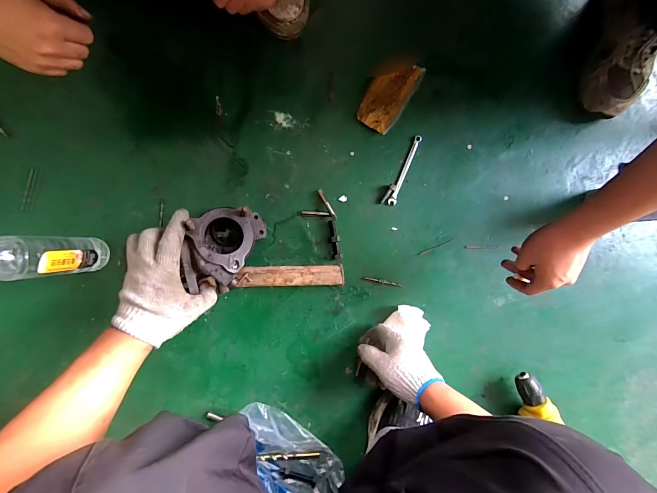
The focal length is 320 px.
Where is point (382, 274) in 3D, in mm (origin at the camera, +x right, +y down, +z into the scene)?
(97, 50, 576)

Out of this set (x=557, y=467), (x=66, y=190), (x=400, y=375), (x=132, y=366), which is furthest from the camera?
(x=66, y=190)

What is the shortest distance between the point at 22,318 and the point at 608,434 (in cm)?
105.5

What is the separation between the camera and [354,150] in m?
0.56

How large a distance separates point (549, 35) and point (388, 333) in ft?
2.02

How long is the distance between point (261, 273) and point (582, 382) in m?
0.62

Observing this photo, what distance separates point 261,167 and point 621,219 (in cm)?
49.0

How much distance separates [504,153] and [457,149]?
0.294ft

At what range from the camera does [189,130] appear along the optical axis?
560 mm

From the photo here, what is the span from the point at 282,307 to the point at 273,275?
0.199 feet

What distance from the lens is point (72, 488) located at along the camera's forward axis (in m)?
0.20

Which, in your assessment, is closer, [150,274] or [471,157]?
[150,274]

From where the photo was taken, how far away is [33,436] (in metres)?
0.29

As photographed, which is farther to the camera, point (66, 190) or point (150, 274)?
point (66, 190)

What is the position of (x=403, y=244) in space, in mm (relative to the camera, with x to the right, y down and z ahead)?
(134, -4, 577)

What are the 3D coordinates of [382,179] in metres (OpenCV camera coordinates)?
(0.095, -0.118, 0.566)

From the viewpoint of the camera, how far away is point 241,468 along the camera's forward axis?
0.999 feet

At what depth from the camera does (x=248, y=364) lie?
562 mm

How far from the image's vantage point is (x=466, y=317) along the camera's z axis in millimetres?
583

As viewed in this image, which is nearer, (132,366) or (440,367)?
(132,366)

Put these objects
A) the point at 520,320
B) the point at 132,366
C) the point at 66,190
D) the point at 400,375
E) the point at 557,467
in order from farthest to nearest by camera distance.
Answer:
the point at 520,320, the point at 66,190, the point at 400,375, the point at 132,366, the point at 557,467

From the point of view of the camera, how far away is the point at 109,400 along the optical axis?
0.35 m

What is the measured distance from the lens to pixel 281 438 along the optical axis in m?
0.55
